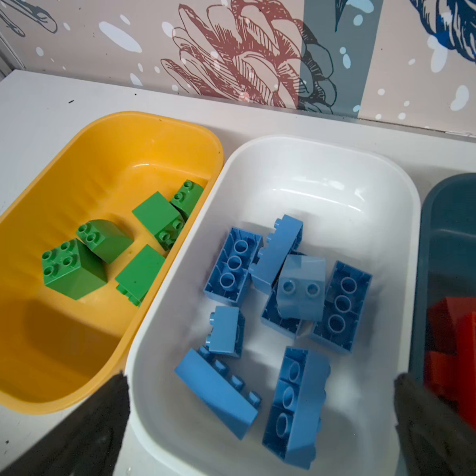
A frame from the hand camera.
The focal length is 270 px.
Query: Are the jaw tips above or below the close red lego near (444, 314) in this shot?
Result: Below
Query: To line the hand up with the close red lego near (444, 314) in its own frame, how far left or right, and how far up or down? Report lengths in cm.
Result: Right: 14.1 centimetres, then down: 5.6 centimetres
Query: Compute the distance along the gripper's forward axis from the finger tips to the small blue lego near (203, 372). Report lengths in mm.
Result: 67 millimetres
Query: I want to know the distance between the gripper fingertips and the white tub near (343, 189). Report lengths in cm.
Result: 21.4 centimetres
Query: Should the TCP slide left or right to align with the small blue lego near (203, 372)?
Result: Left
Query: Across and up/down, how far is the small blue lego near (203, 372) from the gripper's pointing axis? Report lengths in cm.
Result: Left: 4.0 centimetres, then down: 8.0 centimetres
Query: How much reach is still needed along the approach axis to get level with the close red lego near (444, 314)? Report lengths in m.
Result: 0.093 metres
